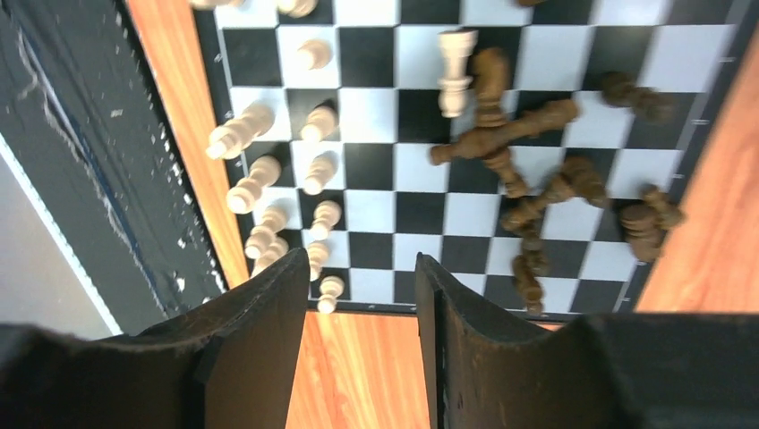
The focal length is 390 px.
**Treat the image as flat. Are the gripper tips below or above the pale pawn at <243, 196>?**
Below.

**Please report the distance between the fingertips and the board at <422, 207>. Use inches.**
4 inches.

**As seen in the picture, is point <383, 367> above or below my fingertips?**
Below.

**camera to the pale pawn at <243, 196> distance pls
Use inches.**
8 inches.

